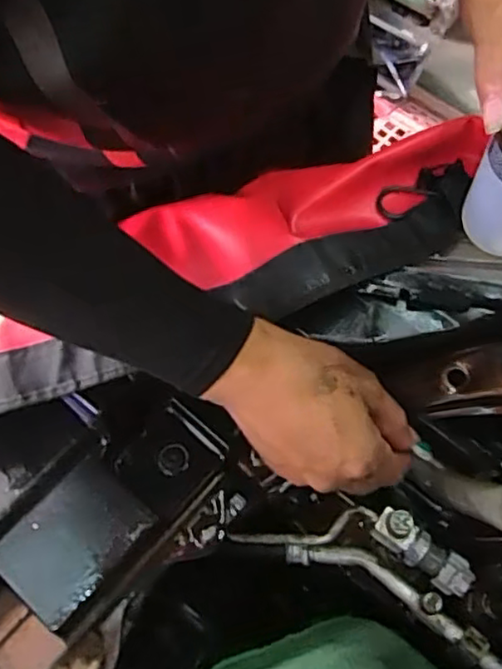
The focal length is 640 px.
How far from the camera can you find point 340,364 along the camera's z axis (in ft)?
1.25

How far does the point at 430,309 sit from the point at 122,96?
0.25 m

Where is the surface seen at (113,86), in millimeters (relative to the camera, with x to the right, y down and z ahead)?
(-68, -125, 322)

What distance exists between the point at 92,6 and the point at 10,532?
322mm

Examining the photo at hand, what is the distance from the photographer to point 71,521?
450mm

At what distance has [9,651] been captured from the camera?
43.8 centimetres

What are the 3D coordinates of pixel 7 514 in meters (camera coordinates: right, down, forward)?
(-0.157, 0.116, 0.437)

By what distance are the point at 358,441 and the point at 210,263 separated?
0.541ft

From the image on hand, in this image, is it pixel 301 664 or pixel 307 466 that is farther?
pixel 301 664

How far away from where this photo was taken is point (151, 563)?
458 mm

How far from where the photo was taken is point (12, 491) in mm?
442

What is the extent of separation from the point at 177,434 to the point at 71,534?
0.320 ft

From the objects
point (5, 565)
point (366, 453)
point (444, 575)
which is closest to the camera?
point (366, 453)

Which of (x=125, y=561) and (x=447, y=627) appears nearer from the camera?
(x=125, y=561)

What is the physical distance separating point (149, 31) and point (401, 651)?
0.45 m

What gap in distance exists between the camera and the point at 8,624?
1.454ft

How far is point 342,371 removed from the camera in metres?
0.38

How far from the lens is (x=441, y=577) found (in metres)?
0.48

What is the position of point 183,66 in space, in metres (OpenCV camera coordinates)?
(-0.034, -0.136, 0.323)

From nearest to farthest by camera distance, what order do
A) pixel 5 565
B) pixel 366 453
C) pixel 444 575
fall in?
1. pixel 366 453
2. pixel 5 565
3. pixel 444 575

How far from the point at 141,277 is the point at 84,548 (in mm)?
195

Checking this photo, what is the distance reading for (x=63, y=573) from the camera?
44.1 centimetres
